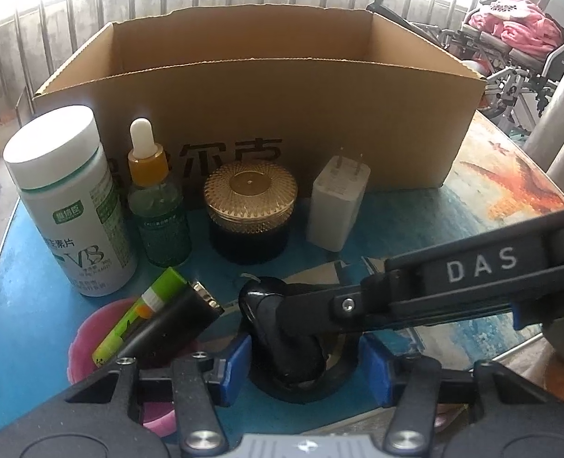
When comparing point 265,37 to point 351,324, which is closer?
point 351,324

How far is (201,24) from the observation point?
321 millimetres

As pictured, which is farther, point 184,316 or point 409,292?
point 184,316

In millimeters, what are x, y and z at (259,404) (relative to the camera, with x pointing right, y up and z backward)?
(-12, -87, -158)

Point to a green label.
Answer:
(68, 213)

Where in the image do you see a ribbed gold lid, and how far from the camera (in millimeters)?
(250, 217), 190 millimeters

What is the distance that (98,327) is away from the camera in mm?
165

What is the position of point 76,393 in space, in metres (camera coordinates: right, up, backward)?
(-0.054, -0.041, -0.071)

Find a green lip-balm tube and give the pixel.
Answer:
(136,319)

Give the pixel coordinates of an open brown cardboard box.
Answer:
(256,106)

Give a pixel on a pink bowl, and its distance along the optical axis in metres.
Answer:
[90,341], 0.160 metres

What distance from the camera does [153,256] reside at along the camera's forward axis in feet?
0.68

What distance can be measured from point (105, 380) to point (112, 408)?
20 millimetres

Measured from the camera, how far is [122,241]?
18.5cm

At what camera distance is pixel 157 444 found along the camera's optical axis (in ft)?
0.18

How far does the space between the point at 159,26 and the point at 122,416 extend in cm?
36.7

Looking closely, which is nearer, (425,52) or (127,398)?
(127,398)

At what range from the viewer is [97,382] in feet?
0.26

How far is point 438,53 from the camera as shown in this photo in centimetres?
25.4

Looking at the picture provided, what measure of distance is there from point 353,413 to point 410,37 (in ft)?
1.07

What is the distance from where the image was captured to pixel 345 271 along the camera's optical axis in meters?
0.22

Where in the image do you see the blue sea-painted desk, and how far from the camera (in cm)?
(26, 295), 18.9 cm

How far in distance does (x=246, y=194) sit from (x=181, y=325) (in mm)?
85
